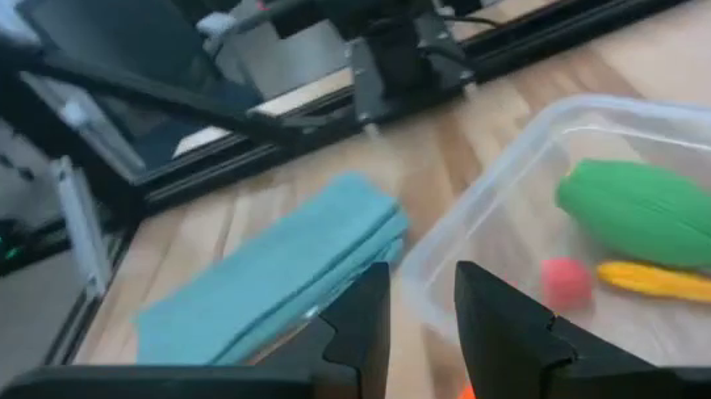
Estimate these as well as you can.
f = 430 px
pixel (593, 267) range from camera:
0.240 m
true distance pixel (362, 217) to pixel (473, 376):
0.246 m
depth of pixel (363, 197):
0.352 m
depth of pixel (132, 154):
1.774 m
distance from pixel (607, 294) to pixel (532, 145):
0.094 m
